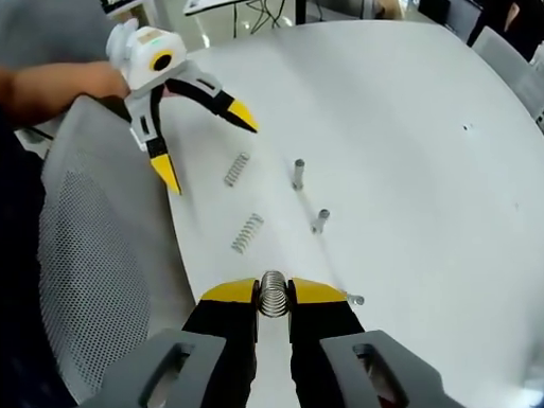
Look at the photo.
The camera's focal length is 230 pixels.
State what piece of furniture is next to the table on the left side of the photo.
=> A grey chair is next to the table on the left.
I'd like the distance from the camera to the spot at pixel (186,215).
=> It's about 297 millimetres away.
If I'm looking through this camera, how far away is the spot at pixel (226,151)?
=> That's 334 millimetres.
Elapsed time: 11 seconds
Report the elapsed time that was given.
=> 11 seconds
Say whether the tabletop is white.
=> Yes, the tabletop is white.
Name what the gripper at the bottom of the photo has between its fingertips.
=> It is holding a metal spring.
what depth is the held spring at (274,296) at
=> Approximately 114 millimetres.
